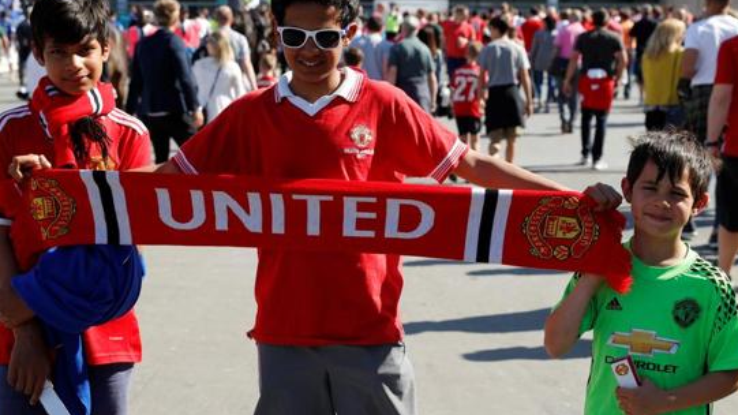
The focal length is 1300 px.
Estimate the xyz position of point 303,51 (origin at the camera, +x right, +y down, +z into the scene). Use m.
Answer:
(-0.17, -0.41, 3.43)

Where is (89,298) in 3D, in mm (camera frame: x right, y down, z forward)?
(-700, 227, 3251)

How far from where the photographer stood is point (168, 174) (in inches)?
137

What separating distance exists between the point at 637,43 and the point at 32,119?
874 inches

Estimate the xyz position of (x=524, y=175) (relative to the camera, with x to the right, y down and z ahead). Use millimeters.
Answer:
(424, -88, 3558)

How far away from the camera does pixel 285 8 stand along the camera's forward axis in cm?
344

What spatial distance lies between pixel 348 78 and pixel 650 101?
26.7ft

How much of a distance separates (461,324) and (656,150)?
13.7 feet

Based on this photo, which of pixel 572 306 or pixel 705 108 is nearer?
pixel 572 306

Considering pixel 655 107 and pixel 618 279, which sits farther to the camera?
pixel 655 107

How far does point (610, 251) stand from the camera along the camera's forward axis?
331 centimetres

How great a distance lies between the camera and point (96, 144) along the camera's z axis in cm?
346

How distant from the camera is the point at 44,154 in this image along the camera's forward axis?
3.39 metres

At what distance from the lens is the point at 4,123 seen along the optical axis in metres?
3.39

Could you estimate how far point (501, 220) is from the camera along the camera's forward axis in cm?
348

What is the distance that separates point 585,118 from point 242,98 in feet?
35.5

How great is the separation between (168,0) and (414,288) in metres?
4.49

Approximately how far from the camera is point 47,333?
3.33 m

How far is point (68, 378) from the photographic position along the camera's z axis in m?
3.37

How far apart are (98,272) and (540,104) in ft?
65.4

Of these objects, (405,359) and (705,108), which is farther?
(705,108)
